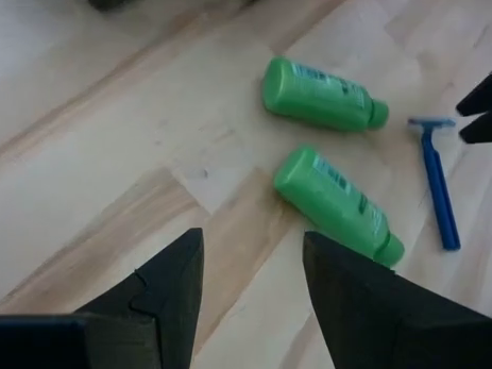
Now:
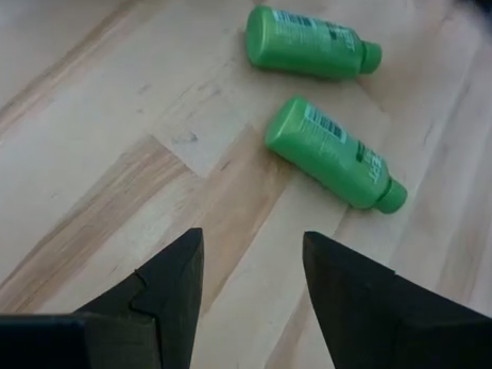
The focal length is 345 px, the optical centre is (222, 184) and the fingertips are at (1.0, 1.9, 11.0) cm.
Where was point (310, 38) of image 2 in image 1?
[324, 92]
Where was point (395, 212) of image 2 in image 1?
[393, 265]
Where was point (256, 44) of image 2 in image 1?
[273, 92]
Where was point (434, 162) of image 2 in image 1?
[431, 220]
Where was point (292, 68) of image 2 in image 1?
[304, 117]
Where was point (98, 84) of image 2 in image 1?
[120, 115]
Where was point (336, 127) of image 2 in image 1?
[341, 178]
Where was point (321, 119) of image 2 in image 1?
[328, 169]
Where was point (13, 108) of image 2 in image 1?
[34, 132]
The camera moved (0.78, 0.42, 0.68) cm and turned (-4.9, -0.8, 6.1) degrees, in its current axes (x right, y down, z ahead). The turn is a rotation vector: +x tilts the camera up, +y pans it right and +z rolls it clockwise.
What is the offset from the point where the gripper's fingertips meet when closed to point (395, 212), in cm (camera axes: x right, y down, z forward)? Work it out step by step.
In image 1: (393, 265)
Lens distortion: small
Without the rotation = (393, 265) rotated by (4.9, 0.8, -6.1) degrees = (403, 216)
Parallax in x = 403 − 395 = 8 px, too small to triangulate
Estimated depth ≈ 22.2 cm
Right of the camera = (x − centre x) × depth ÷ focal length = (395 − 222) × 22.2 ÷ 345 = 11.1 cm
Down from the camera = (y − centre y) × depth ÷ focal length = (212 − 184) × 22.2 ÷ 345 = 1.8 cm
From the fingertips = (right, down, depth) − fingertips = (11.1, 1.8, 22.2) − (1.0, 1.9, 11.0) = (10.1, -0.1, 11.2) cm
Would closing now pinch that exact spot? no
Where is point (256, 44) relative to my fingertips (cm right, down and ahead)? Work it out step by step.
In image 1: (273, 92)
Lens distortion: small
Without the rotation = (273, 92) rotated by (4.9, 0.8, -6.1) degrees = (267, 54)
Parallax in x = 267 − 256 = 11 px
Pixels from centre = 267 − 222 = 45 px
Depth = (focal length × move right − pixels from centre × move ahead) ÷ parallax = (345 × 0.78 − 45 × 0.68) ÷ 11 = (269.1 − 30.6) ÷ 11 = 238.5 ÷ 11 = 21.7 cm
Right of the camera = (x − centre x) × depth ÷ focal length = (256 − 222) × 21.7 ÷ 345 = 2.1 cm
Down from the camera = (y − centre y) × depth ÷ focal length = (44 − 184) × 21.7 ÷ 345 = -8.8 cm
From the fingertips = (right, down, depth) − fingertips = (2.1, -8.8, 21.7) − (1.0, 1.9, 11.0) = (1.1, -10.7, 10.7) cm
Would closing now pinch that exact spot? no
